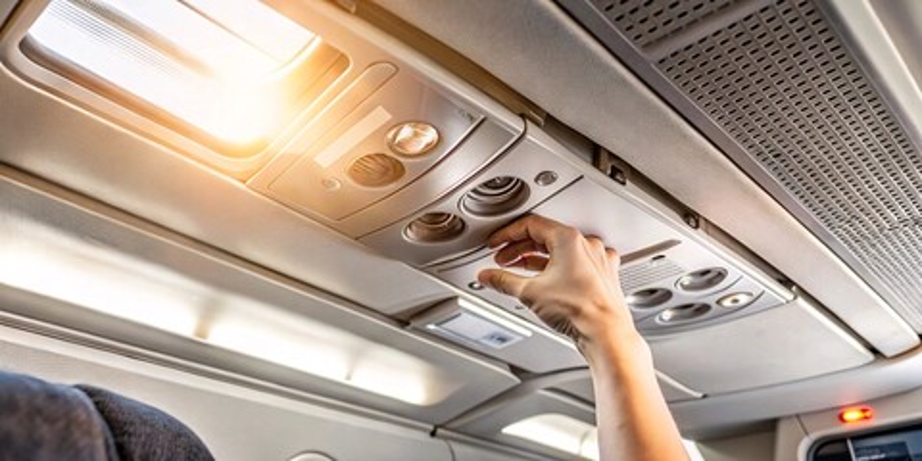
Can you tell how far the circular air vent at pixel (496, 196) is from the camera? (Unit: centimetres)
Roughly 70.9 cm from the viewpoint.
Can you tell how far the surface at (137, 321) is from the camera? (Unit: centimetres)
Roughly 80.2 cm from the viewpoint.
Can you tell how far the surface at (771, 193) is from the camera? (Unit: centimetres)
Roughly 70.6 cm from the viewpoint.
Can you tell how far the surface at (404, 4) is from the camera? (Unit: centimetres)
Roughly 54.5 cm from the viewpoint.
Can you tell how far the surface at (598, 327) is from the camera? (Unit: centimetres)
Roughly 65.1 cm from the viewpoint.
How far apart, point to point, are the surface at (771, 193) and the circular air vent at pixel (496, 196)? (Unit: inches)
Close to 8.7 in.
